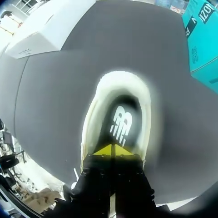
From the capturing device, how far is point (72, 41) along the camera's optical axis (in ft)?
0.675

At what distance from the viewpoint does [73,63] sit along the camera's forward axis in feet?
0.665

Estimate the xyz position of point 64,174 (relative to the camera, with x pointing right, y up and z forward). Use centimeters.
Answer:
(-13.4, -19.2, 21.2)

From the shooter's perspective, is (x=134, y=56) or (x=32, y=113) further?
(x=32, y=113)

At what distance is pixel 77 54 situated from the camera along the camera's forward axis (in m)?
0.201

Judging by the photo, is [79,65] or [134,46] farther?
[79,65]

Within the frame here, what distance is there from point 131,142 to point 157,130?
0.080 metres

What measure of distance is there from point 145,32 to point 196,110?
227 mm

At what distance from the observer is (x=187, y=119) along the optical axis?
0.157 meters

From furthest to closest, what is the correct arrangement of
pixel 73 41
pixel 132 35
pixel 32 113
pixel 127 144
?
pixel 32 113, pixel 73 41, pixel 132 35, pixel 127 144

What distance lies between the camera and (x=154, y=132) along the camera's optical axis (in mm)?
172

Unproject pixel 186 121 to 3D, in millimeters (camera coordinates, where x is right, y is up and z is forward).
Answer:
(168, -27, 158)

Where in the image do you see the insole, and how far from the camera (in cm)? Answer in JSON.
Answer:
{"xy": [120, 121], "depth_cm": 13.2}

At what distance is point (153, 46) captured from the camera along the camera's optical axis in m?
0.169

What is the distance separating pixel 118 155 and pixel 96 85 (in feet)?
0.480

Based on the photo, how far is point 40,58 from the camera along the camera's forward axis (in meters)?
0.229

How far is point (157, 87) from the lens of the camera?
17.0 centimetres

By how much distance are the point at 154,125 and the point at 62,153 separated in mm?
233
